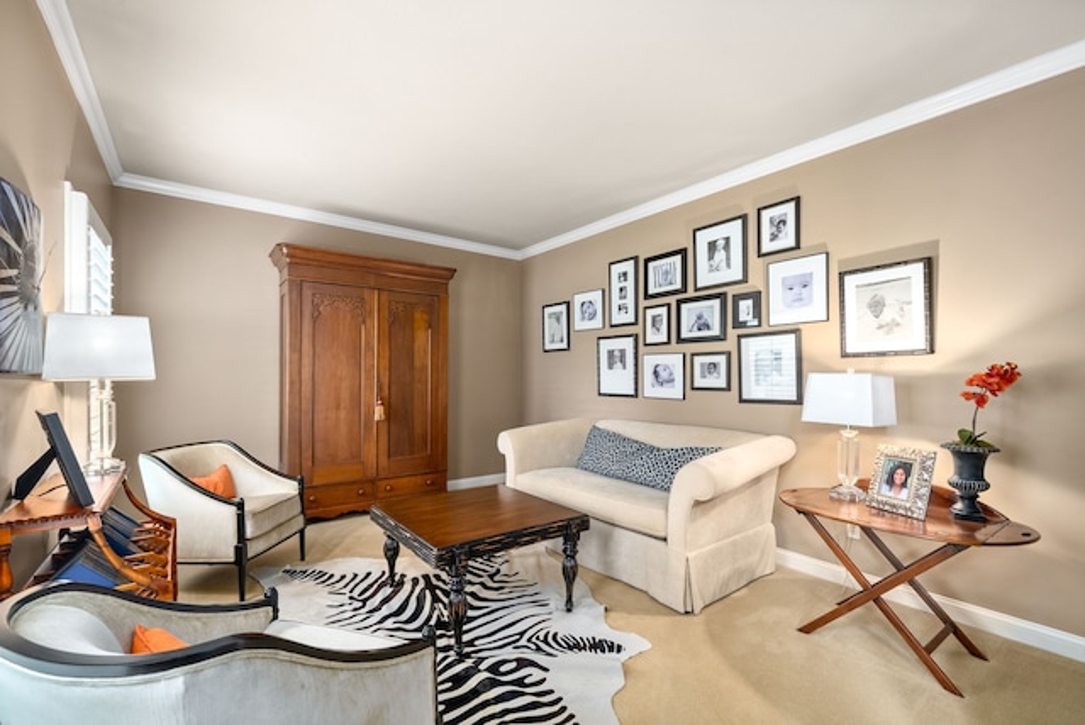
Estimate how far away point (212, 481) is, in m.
2.994
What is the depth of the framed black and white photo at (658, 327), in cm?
402.5
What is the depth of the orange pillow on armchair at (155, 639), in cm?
108.9
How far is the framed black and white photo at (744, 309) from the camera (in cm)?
340.8
